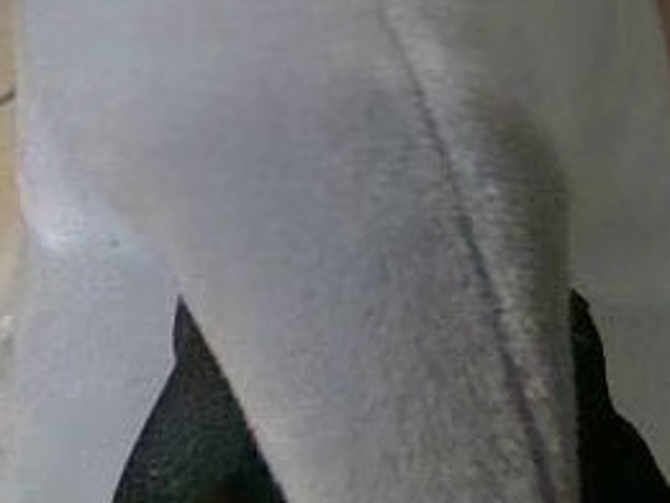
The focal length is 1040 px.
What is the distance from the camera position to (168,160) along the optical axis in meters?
0.072

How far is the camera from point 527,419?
5.9cm

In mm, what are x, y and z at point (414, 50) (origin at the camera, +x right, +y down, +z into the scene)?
(5, -13, 67)

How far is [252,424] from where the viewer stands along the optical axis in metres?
0.061

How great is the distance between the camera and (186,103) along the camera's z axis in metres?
0.072

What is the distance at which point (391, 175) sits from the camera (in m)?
0.061

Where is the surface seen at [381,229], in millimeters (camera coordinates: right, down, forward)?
(3, -1, 60)

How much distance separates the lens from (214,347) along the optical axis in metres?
0.065

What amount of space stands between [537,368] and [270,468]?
0.053 ft

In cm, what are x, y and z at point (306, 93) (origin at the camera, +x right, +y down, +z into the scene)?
(-0.2, -1.0, 6.5)

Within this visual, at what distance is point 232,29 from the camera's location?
7.2 centimetres

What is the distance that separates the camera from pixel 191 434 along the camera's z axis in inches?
2.48

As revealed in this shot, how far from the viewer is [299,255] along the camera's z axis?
6.1 cm
